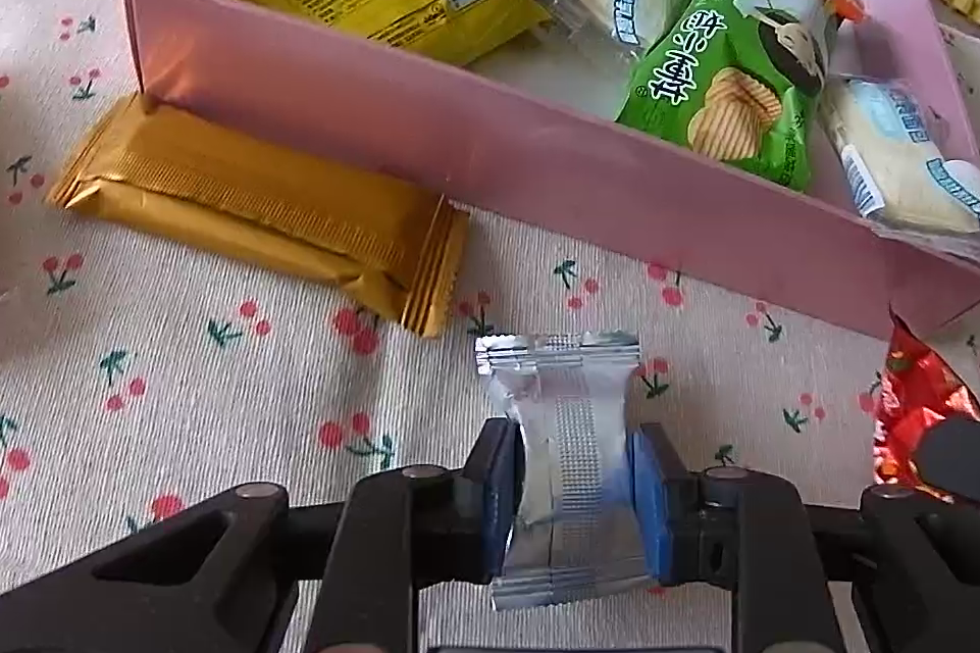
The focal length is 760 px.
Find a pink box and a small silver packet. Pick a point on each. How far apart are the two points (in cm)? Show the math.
Pink box: at (537, 172), depth: about 18.1 cm
Small silver packet: at (569, 447), depth: about 14.1 cm
Difference in the image plane: about 5.7 cm
Depth difference = 18.1 - 14.1 = 4.0 cm
Total distance = sqrt(difference in the image plane^2 + depth difference^2) = sqrt(5.7^2 + 4.0^2) = 7.0 cm
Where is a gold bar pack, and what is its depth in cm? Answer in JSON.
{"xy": [263, 207], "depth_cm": 16.0}
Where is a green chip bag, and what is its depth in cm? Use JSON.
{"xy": [728, 77], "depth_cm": 19.8}
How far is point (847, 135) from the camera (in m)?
0.211
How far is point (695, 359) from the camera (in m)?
0.199
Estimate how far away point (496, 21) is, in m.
0.211
